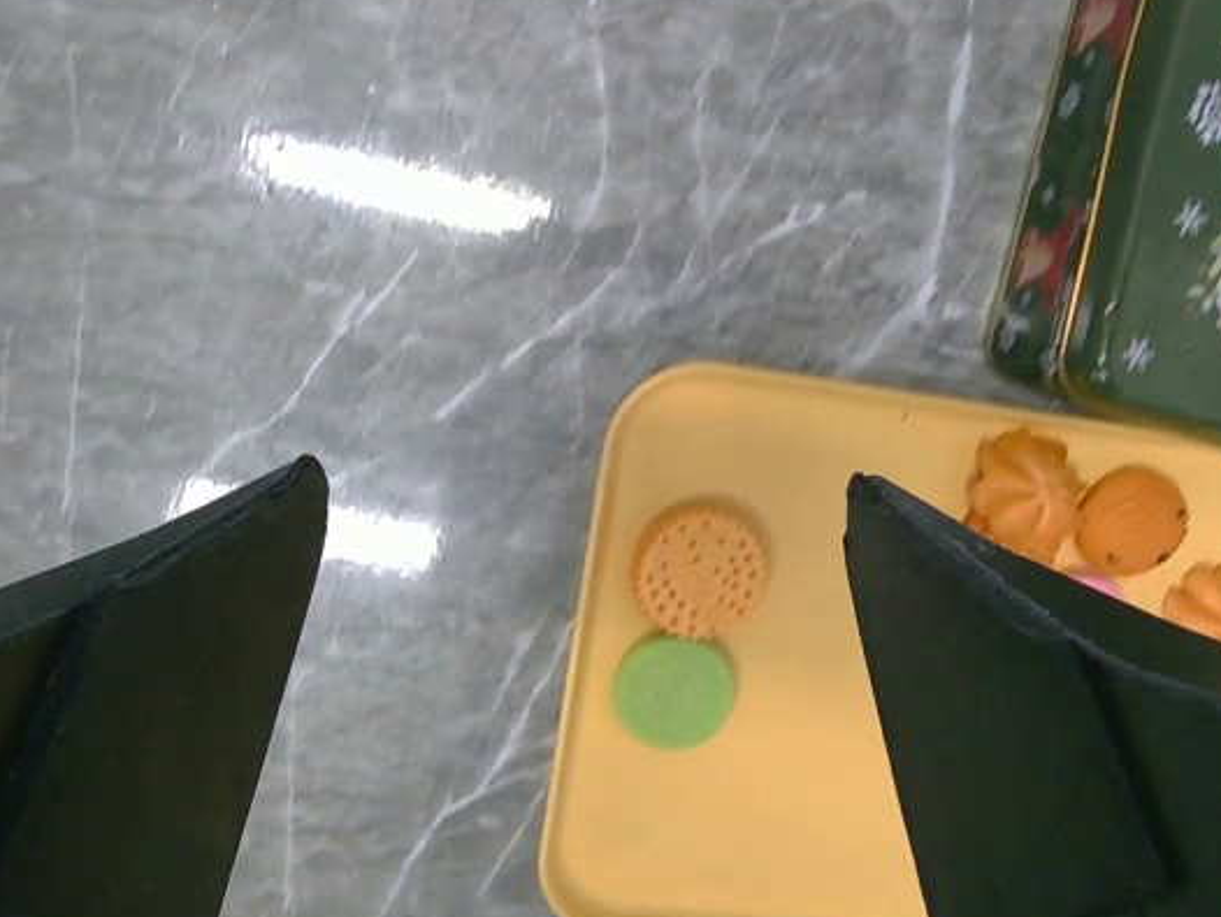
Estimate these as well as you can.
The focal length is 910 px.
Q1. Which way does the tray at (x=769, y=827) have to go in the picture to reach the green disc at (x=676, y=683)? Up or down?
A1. Up.

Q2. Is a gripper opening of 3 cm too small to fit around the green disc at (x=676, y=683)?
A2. Yes.

